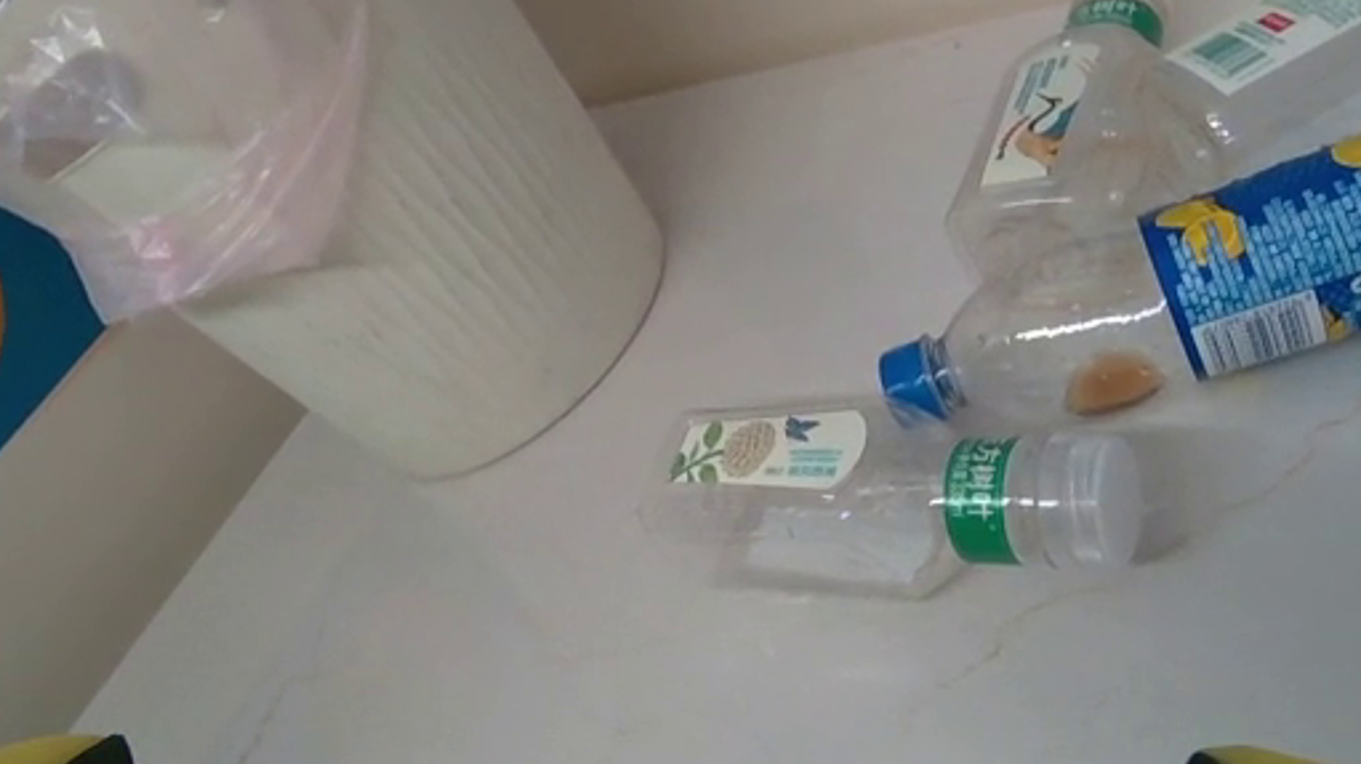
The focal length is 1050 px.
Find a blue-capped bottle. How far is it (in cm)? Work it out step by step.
Pixel: (1354, 238)
Opposite edges: (1176, 204), (1241, 368)
Apparent size = √((1241 - 1176)² + (368 - 204)²) = 176 px
True size ≈ 5.3 cm
Distance from the camera = focal length × true size / apparent size = 1050 × 5.3 / 176 = 31.6 cm
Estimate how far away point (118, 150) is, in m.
0.412
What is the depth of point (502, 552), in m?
0.510
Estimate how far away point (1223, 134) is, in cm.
33.0
